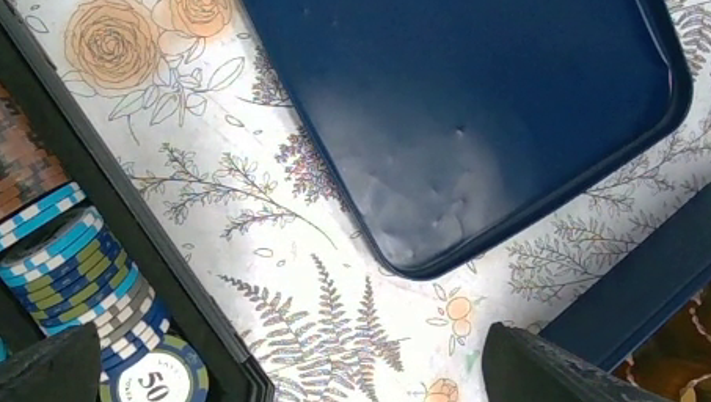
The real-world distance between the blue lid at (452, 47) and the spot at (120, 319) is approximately 7.8 inches.
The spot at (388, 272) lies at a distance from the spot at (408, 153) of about 2.2 inches.
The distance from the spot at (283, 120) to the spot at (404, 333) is 4.5 inches.
